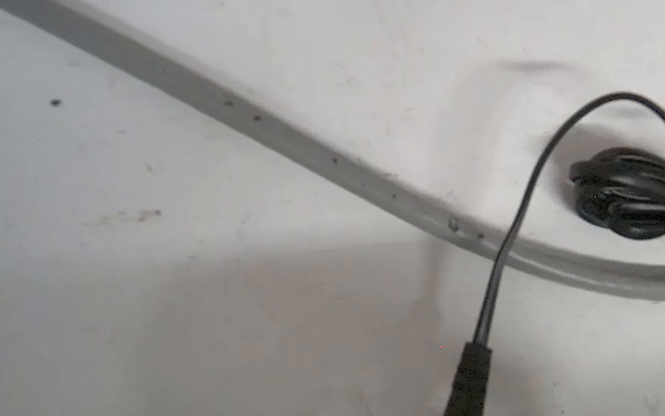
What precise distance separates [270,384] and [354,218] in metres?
0.04

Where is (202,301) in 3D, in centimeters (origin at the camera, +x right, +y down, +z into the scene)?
(-2.5, 1.8, 10.8)

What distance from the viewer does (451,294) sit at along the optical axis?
0.11 meters

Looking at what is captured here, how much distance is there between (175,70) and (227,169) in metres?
0.02

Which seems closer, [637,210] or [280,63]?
[637,210]

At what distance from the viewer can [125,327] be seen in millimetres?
107

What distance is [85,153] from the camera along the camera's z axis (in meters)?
0.11

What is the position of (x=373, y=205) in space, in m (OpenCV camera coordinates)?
(0.010, 0.000, 0.113)

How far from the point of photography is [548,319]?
0.354ft

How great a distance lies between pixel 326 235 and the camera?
11.1 cm

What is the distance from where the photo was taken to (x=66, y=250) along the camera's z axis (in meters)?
0.11

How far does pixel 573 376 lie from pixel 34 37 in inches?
5.28

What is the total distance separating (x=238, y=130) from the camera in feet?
0.38

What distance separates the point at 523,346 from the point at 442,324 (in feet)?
0.07

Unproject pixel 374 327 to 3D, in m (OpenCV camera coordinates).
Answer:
(0.010, 0.025, 0.108)

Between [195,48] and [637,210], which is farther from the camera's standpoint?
[195,48]

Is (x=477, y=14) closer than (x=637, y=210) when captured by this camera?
No

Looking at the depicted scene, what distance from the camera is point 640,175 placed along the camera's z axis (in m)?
0.10

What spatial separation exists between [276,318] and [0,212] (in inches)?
2.13

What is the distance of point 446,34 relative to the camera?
4.83 inches
